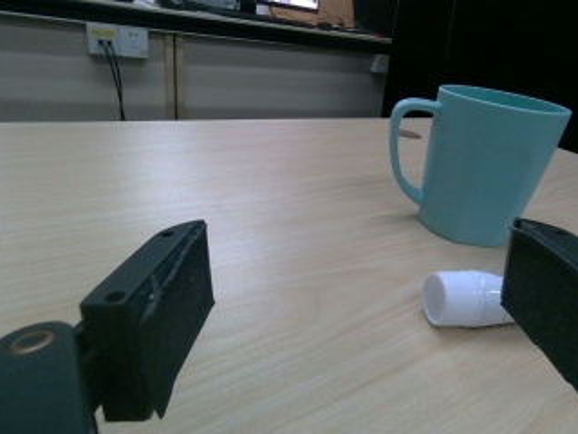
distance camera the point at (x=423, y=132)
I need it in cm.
57.4
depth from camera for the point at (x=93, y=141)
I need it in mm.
390
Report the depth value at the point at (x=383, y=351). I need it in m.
0.180
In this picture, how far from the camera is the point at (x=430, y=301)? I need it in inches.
7.7
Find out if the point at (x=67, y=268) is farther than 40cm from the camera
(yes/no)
No.
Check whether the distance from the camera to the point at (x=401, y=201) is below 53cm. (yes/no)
Yes.
